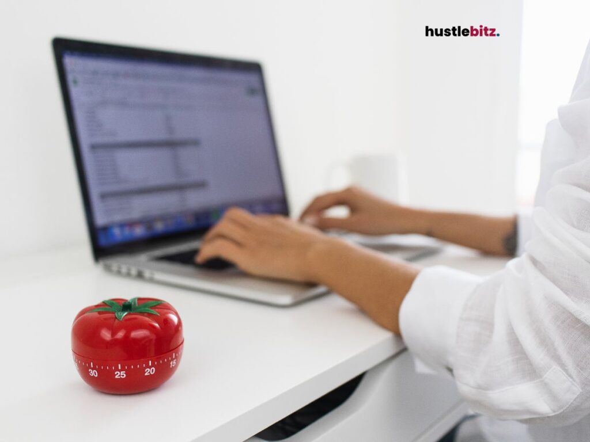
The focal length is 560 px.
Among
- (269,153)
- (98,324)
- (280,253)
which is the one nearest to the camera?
(98,324)

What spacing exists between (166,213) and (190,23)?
0.42m

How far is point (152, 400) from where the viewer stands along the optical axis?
0.39 m

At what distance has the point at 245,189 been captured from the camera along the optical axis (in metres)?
1.00

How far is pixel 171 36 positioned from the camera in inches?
41.0

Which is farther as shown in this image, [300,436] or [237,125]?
[237,125]

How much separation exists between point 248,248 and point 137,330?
0.32 metres

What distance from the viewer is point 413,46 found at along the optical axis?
1.62 m

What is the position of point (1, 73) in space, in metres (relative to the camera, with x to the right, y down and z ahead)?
(-0.44, -0.22, 0.83)

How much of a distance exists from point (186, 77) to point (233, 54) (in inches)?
11.0

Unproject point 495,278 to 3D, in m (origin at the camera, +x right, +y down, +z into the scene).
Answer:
(0.18, 0.05, 0.51)

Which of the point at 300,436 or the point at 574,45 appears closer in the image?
the point at 300,436

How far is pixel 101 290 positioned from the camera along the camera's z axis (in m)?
0.66

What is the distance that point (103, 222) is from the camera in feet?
2.56

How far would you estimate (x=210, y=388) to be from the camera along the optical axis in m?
0.41

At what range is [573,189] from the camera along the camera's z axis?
0.42m

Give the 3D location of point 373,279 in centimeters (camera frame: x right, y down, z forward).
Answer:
(8, 6, 58)

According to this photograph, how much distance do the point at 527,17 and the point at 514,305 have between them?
3.21 ft

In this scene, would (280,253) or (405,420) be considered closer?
(405,420)

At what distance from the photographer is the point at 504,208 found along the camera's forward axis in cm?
151

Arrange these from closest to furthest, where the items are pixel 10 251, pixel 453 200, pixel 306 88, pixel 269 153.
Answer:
pixel 10 251, pixel 269 153, pixel 306 88, pixel 453 200

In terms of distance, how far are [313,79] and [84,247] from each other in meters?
0.71

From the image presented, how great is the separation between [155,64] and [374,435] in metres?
0.64
